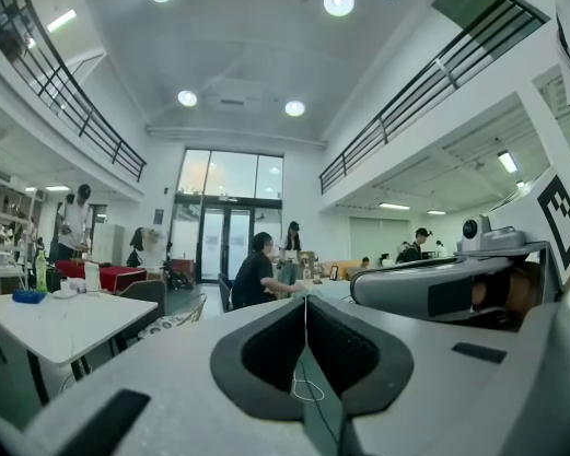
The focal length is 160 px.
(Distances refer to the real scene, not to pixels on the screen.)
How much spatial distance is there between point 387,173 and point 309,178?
3038mm

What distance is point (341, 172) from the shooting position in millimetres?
4143

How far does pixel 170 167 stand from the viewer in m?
4.569

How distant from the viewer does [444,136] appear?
134.1cm

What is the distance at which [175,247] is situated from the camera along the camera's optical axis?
458.6 centimetres

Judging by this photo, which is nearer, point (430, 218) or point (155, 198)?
point (155, 198)

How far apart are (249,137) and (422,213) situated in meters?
7.136

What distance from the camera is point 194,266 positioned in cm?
455.9

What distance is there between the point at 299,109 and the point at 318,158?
1.932 m

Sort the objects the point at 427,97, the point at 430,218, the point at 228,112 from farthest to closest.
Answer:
the point at 430,218 > the point at 228,112 > the point at 427,97

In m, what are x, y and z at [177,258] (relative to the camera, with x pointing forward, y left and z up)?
(4.337, 3.052, -0.903)

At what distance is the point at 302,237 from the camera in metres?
5.049

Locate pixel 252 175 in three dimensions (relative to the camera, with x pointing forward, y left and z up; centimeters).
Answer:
(529.4, 110.7, 173.0)

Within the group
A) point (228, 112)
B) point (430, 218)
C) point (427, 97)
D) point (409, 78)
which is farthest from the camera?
point (430, 218)

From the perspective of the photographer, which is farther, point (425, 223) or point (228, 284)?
point (425, 223)

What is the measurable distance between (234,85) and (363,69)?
3.217m

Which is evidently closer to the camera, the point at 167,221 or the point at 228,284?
the point at 228,284

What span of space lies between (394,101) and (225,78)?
391.5 centimetres

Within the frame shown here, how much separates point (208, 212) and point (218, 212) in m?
0.313

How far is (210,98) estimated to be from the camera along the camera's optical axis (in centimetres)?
369.6

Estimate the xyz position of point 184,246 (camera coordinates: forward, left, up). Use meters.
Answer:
(4.654, 3.029, -0.591)

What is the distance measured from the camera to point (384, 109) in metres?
2.377

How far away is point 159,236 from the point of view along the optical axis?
13.544 feet
